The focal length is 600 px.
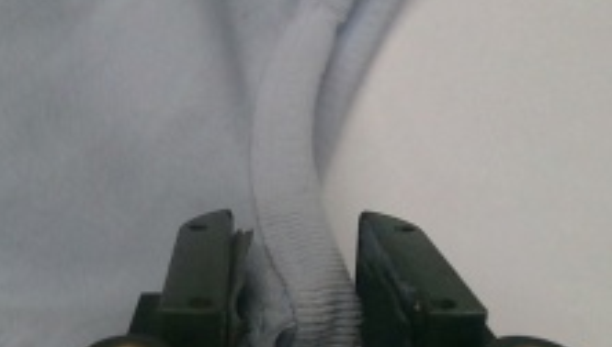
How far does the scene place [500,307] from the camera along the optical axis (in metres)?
0.145

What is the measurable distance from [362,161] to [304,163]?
29 millimetres

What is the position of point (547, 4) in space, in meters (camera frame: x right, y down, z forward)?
(0.078, -0.055, 0.210)

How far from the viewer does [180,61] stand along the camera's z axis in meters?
0.167

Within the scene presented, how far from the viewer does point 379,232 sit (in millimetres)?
96

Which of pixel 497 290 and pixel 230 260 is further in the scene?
pixel 497 290

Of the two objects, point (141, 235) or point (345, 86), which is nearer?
point (141, 235)

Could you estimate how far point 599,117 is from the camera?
0.183m

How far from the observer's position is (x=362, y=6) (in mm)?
193

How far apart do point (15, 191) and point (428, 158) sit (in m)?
0.107

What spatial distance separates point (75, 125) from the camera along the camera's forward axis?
15.3cm

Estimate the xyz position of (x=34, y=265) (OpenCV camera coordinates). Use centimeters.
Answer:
(-6.0, 2.0, 12.6)

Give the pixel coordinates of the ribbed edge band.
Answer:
[304,293]

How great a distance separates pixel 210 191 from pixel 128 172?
2.2cm

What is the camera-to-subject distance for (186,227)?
0.316 ft

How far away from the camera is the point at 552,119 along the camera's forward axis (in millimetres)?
181

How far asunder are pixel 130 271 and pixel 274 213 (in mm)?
34

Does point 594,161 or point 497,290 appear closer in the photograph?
point 497,290
